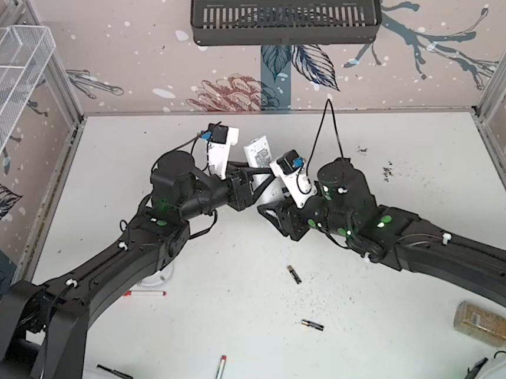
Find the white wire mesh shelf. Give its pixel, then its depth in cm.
(4, 84), 88.8 cm
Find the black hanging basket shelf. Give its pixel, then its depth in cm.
(224, 11), 97.8 cm
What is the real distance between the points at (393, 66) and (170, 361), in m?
0.909
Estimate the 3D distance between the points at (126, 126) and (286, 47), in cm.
51.2
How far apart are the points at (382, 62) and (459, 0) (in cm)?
23.6
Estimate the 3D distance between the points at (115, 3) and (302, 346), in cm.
88.6
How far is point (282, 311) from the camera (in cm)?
87.9
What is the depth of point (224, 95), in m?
1.256
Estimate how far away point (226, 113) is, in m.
1.300
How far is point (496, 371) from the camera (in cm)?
59.5
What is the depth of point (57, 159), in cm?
121.6
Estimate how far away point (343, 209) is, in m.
0.635
